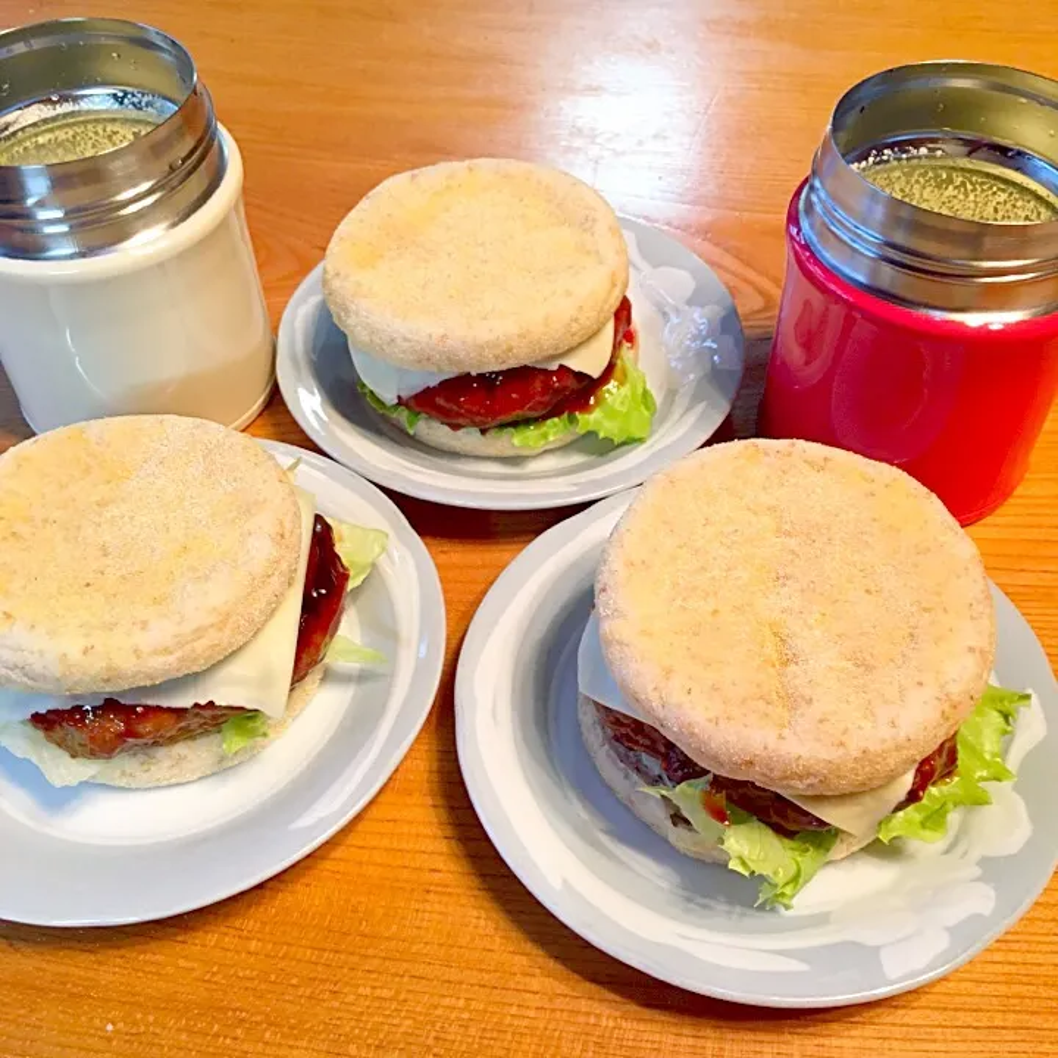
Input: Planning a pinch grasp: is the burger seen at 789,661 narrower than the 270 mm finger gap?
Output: Yes
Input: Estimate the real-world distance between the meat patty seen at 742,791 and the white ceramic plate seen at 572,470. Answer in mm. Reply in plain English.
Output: The real-world distance between the meat patty seen at 742,791 and the white ceramic plate seen at 572,470 is approximately 141 mm.
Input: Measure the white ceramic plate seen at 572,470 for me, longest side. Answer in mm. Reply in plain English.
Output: The true length of the white ceramic plate seen at 572,470, not its pixel size, is 145 mm.
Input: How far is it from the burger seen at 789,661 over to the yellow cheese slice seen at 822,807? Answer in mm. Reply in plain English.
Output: The Euclidean distance from the burger seen at 789,661 to the yellow cheese slice seen at 822,807 measures 37 mm.
